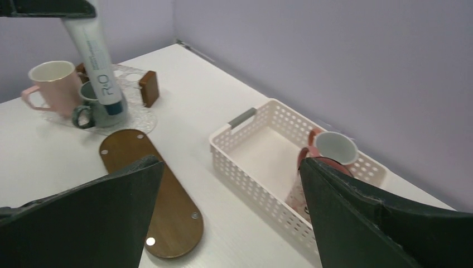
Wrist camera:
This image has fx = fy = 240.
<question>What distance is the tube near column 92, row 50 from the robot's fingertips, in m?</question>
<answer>It's 0.270 meters.</answer>
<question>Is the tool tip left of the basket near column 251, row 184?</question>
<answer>yep</answer>
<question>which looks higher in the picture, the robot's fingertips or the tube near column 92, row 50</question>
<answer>In the picture, the tube near column 92, row 50 appears higher than the robot's fingertips.</answer>
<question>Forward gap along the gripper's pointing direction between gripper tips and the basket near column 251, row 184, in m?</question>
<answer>About 0.122 meters, forward only.</answer>
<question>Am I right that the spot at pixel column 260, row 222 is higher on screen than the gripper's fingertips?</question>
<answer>Nope.</answer>
